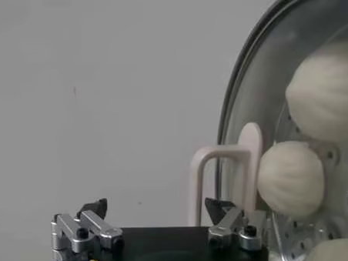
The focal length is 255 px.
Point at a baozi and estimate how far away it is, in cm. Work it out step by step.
Location: (289, 179)
Edges: (290, 141), (290, 217)
Span in the image = 217 - 141 = 76 px
Real span: about 7.6 cm
Depth = focal length * real span / span in the image = 255 * 7.6 / 76 = 25.5 cm
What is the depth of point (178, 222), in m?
0.513
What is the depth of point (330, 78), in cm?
16.6
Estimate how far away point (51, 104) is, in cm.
50.3
